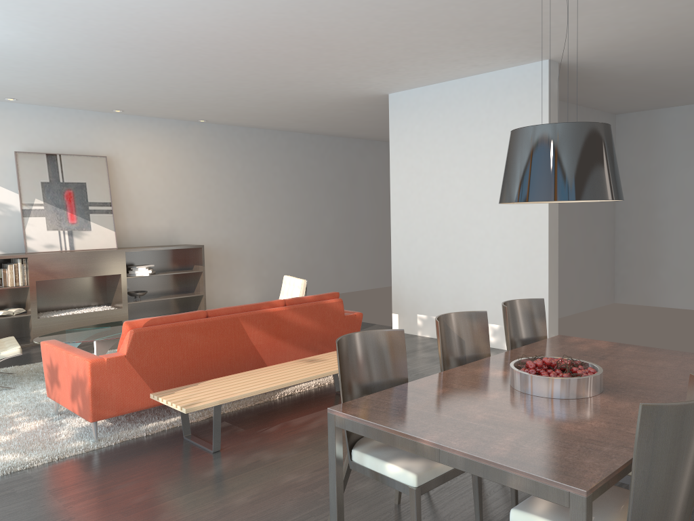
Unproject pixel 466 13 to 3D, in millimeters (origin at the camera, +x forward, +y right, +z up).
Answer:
(4799, 955, 1925)

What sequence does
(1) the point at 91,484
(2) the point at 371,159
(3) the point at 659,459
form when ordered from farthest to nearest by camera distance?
(2) the point at 371,159 → (1) the point at 91,484 → (3) the point at 659,459

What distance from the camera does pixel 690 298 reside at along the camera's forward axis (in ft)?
30.6

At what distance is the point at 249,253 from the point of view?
10.6 m

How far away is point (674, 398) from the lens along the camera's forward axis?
8.82 ft

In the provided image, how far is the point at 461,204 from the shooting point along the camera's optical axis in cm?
717

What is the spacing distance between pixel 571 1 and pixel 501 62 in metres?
1.79

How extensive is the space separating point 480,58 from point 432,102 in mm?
1283

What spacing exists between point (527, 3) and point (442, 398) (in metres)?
3.29

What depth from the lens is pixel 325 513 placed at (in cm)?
315

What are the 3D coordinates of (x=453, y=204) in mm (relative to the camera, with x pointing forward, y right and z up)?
(7252, 1288, 611)

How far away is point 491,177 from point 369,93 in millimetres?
2079

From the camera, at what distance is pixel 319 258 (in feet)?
38.7

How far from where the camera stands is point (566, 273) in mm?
8936

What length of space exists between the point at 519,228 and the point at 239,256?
5413 mm

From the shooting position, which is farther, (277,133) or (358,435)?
(277,133)

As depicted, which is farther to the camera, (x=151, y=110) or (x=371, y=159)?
(x=371, y=159)

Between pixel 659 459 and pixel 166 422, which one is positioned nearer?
pixel 659 459

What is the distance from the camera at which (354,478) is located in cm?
357

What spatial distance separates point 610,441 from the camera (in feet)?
7.21

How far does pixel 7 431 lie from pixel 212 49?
3.66m

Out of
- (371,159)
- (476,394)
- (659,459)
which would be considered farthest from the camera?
(371,159)

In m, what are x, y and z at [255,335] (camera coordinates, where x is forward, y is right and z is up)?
(4.91, -0.75, -0.66)
